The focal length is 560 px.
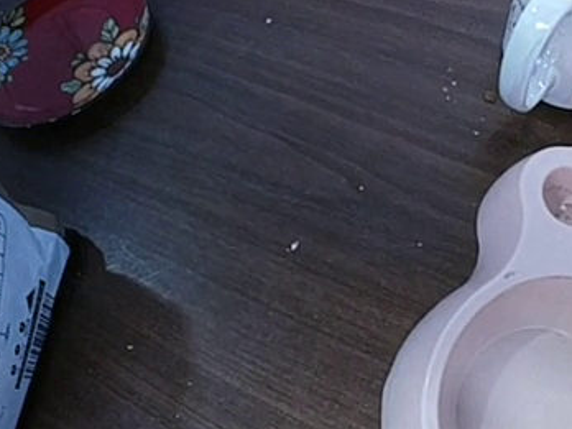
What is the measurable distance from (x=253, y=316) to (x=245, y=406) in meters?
0.051

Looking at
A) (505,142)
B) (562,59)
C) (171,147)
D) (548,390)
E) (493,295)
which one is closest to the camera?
(493,295)

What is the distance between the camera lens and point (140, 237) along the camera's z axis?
13.40 inches

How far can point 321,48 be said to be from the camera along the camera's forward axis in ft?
1.255

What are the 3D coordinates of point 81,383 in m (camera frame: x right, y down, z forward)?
(-0.121, 0.101, 0.306)

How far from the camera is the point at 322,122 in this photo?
0.357 metres

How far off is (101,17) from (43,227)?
7.98 inches

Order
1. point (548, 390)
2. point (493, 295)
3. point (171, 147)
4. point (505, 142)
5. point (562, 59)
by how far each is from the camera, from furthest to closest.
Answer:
point (171, 147) → point (505, 142) → point (562, 59) → point (548, 390) → point (493, 295)

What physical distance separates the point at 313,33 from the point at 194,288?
0.200 meters

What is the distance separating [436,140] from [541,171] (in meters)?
0.086

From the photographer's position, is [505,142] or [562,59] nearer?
[562,59]

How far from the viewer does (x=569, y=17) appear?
0.261 metres

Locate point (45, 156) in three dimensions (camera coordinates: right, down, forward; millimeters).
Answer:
(-174, -41, 377)

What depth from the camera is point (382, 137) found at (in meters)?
0.347

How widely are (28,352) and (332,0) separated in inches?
12.64

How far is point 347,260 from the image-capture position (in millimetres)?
317

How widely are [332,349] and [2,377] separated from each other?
0.175 metres

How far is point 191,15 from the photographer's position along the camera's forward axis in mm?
414

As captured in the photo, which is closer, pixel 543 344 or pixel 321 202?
pixel 543 344

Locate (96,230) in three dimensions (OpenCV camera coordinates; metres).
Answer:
(-0.122, 0.011, 0.346)

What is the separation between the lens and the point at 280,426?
0.930 feet

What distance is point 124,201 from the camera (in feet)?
1.156
